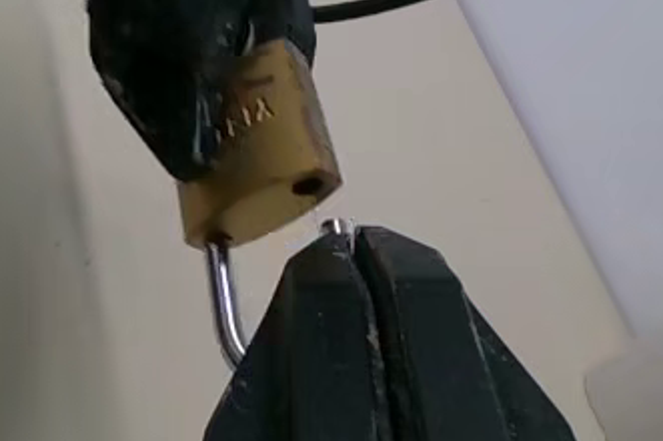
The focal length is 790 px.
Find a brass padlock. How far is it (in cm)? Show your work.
Location: (273, 173)
Endpoints: (228, 84), (270, 231)
Apparent span = √((270 − 228)² + (231 − 84)²) = 153 px
Real span ≈ 2.2 cm
Depth = focal length × real span / apparent span = 790 × 2.2 / 153 = 11.4 cm
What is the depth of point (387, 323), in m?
0.073
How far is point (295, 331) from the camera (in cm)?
7.3
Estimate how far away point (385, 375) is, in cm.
7.0
